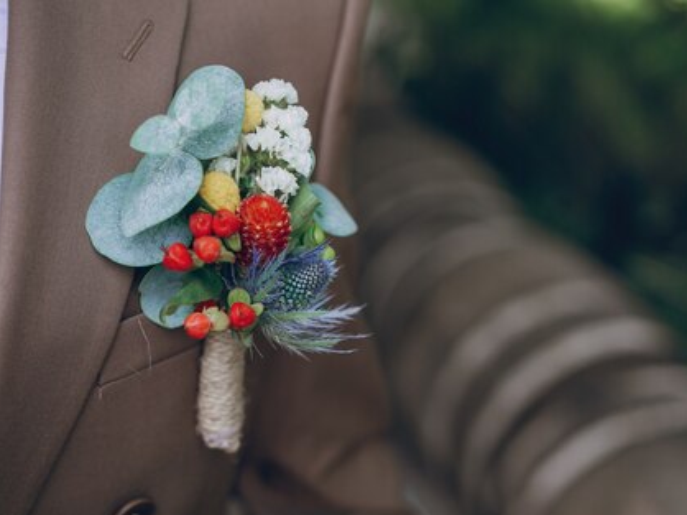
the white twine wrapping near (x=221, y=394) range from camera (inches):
20.7
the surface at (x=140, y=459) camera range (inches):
21.0
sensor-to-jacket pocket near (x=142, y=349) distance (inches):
20.3
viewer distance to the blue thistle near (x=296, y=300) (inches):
19.6
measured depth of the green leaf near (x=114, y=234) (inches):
19.6
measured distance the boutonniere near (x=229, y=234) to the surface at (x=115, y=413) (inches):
3.3
